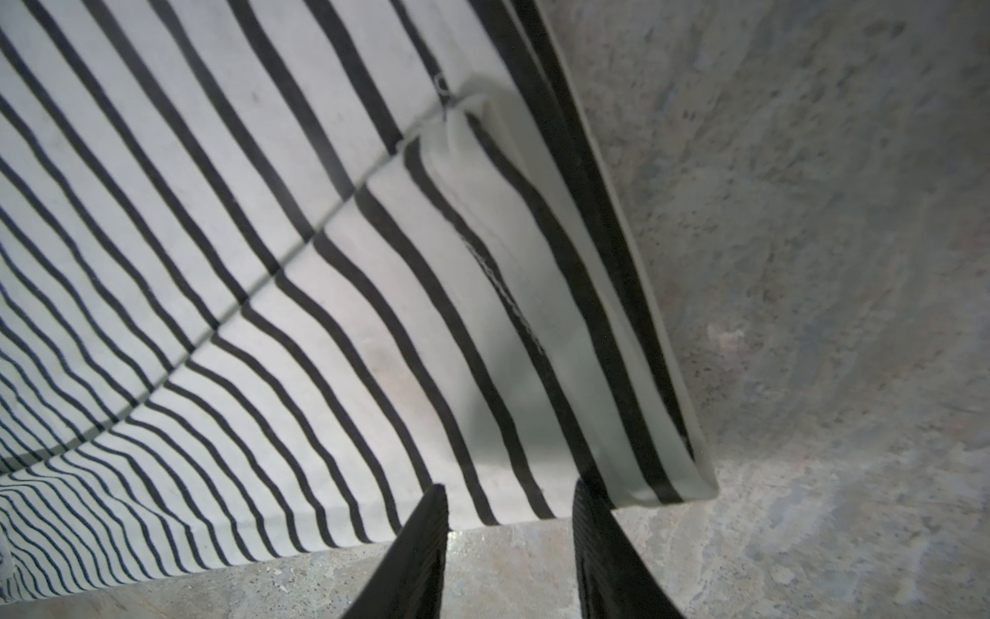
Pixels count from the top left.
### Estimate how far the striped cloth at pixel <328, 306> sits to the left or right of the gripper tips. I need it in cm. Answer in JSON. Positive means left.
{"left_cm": 5.0}

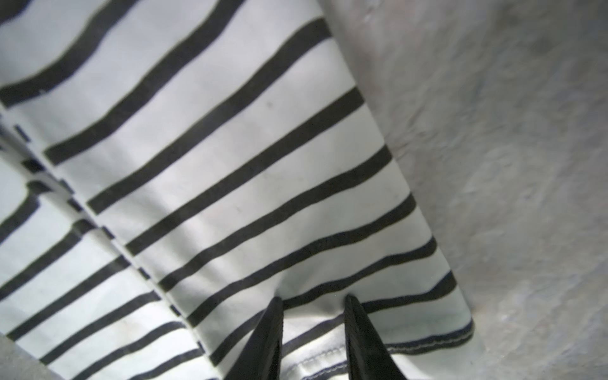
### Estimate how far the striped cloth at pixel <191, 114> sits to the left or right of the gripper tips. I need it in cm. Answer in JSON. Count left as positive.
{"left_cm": 3.5}

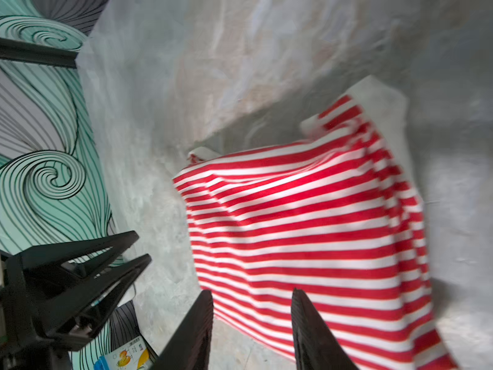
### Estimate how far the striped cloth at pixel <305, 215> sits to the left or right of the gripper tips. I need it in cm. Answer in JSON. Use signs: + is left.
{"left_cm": -3.9}

